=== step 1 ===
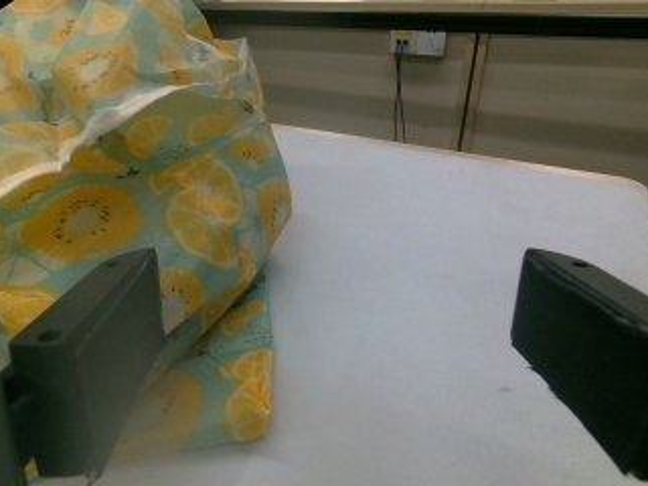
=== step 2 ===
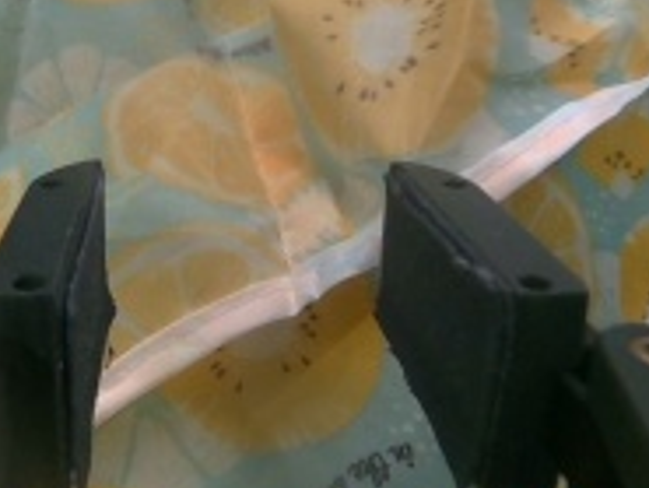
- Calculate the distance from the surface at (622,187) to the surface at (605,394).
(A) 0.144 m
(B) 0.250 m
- (A)
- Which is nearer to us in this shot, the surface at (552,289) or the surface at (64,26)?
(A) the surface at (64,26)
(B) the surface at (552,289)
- (B)
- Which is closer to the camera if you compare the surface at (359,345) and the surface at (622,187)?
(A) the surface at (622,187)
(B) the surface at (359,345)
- (B)
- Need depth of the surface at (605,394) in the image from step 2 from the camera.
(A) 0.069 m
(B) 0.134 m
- (A)
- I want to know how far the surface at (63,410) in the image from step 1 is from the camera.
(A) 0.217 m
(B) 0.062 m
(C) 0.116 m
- (B)
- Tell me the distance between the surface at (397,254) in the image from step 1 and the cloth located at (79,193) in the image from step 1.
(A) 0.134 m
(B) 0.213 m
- (B)
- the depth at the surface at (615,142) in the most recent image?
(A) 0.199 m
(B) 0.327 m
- (A)
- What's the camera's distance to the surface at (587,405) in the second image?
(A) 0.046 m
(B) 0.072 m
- (B)
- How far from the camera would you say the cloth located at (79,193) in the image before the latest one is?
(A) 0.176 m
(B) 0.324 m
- (A)
